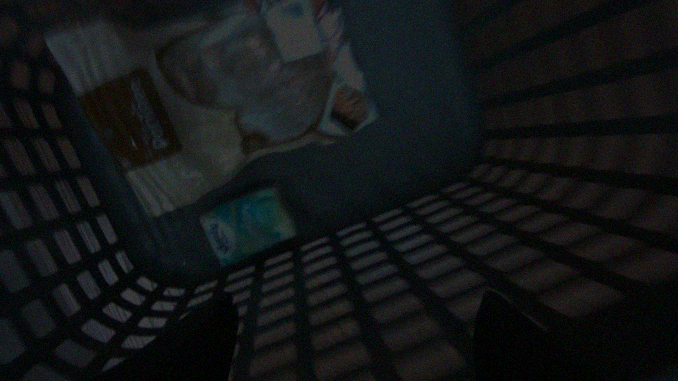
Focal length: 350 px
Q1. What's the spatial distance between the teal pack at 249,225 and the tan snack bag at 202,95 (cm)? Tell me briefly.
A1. approx 11.6 cm

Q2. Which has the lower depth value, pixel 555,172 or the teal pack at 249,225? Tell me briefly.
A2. The closer one is pixel 555,172.

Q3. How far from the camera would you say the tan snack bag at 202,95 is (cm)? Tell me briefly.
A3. About 27.6 cm.

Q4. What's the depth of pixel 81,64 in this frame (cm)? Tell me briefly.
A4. I'd estimate 26.2 cm.

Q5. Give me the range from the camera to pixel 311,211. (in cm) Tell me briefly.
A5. 34.1 cm or so.

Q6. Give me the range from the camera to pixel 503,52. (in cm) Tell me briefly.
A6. Estimated at 28.1 cm.

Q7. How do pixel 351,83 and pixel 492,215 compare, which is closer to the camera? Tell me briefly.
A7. Going with pixel 492,215.

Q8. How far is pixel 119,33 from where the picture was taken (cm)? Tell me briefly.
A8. Depth: 26.5 cm.

